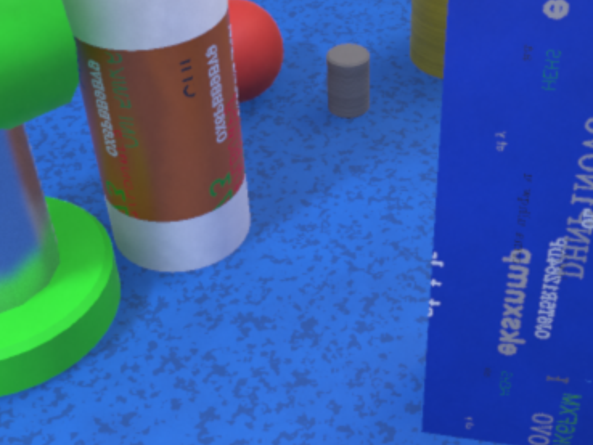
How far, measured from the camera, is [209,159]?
21.27 inches

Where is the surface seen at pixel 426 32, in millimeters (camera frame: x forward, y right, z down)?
(721, 99, -145)

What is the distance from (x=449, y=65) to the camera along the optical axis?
0.34 m

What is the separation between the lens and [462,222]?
38.8 cm

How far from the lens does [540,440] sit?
0.47 m

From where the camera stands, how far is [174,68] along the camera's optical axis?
49.3cm

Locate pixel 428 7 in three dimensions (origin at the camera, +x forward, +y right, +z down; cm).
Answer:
(70.7, 9.9, -16.1)

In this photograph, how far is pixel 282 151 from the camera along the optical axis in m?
0.67

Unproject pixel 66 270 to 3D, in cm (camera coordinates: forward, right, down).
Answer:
(53.7, -12.9, 2.7)

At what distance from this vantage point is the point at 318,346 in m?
0.53

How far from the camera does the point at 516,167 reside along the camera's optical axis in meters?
0.36

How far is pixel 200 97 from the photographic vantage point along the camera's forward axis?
0.51 m
